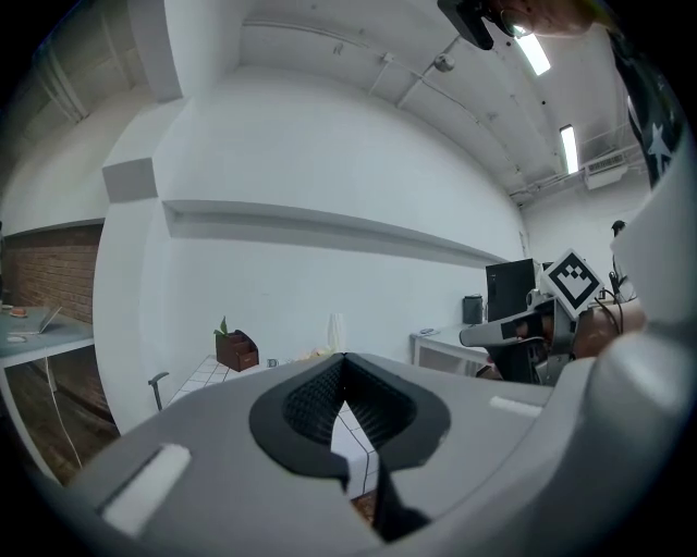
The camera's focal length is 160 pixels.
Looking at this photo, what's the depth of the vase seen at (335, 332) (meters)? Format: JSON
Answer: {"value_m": 0.656}
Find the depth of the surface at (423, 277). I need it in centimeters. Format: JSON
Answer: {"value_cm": 125.9}
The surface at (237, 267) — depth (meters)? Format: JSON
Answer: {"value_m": 0.789}
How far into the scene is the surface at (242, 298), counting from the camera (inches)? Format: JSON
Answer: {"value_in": 30.8}
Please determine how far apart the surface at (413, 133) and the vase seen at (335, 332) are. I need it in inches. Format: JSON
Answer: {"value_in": 79.5}
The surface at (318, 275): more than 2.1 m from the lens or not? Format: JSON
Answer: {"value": false}
